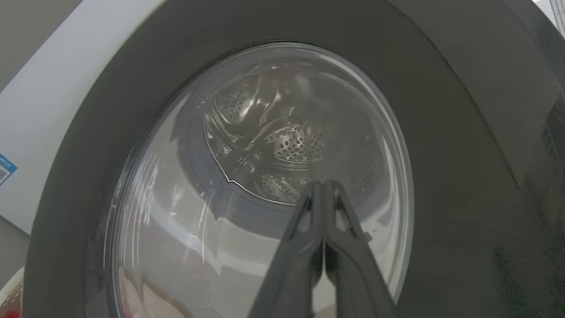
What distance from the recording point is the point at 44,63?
16.80 inches

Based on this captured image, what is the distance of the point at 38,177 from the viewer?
19.29 inches

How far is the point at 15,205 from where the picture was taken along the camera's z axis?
514mm

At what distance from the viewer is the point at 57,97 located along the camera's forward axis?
43.6cm

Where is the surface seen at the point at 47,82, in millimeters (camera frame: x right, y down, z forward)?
(-300, -99, 431)

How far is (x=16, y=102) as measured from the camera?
44.9cm

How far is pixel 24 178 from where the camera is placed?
1.613 ft

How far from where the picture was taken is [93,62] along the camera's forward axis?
1.347 feet

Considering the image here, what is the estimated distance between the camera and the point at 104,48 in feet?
1.31

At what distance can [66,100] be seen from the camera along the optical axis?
436 mm
